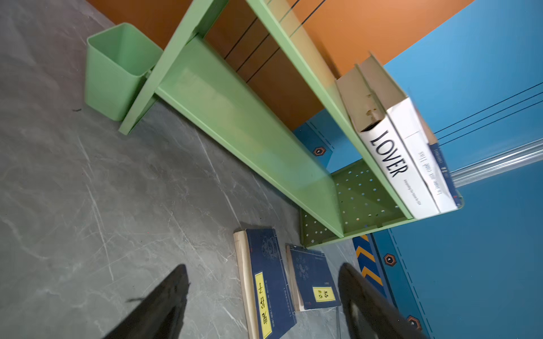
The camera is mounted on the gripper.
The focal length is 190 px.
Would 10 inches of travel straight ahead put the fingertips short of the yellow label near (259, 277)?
Nope.

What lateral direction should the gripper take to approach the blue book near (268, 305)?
Right.

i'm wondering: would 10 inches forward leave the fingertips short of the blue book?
Nope.

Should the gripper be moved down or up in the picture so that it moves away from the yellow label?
Up.

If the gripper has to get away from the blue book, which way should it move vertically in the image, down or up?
Up.

